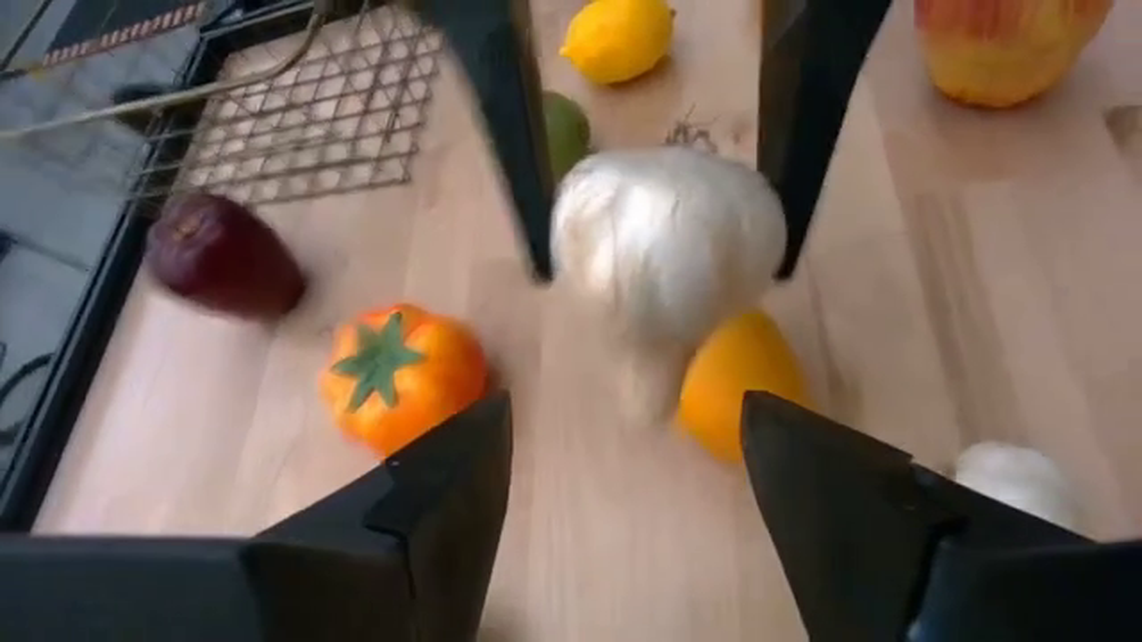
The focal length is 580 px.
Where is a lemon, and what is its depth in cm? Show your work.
Position in the image: (616, 43)
Endpoints: (564, 41), (670, 41)
Span in pixels = 670 − 564 = 106 px
Actual span ≈ 6.5 cm
Depth = focal length × actual span ÷ span in pixels = 580 × 6.5 ÷ 106 = 35.6 cm
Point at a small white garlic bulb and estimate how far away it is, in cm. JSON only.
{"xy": [1005, 471], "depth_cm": 19.2}
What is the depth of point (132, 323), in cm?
42.8
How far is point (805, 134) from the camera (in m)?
0.11
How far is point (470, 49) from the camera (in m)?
0.11
